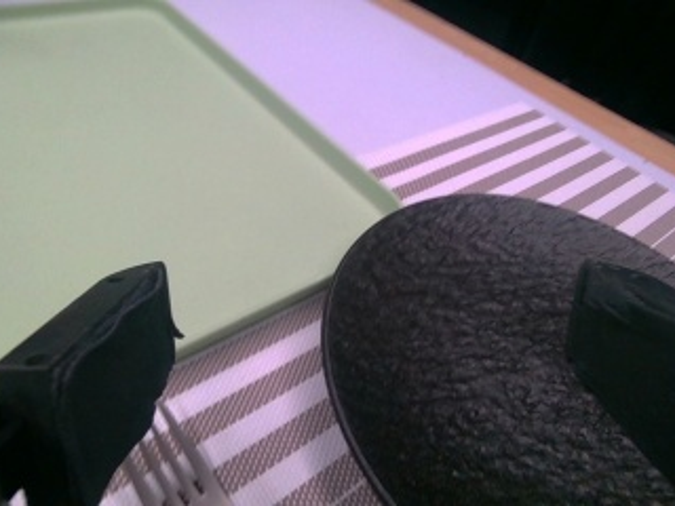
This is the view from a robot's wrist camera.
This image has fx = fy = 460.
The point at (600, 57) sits 186.0 cm from the camera.
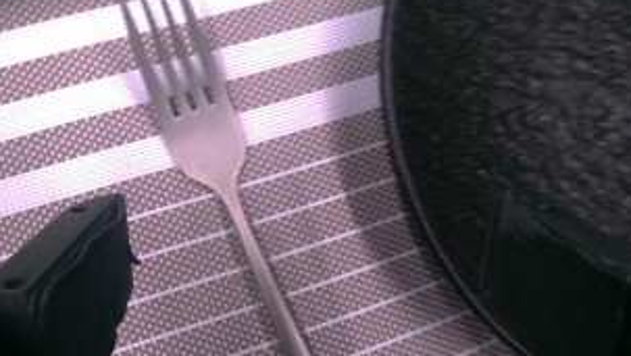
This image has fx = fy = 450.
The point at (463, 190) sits 14.6 cm from the camera.
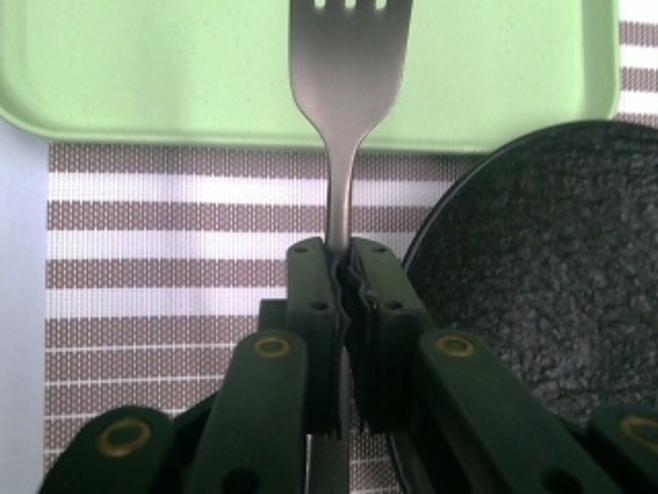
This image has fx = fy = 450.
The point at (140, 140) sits 16.8 cm from the camera.
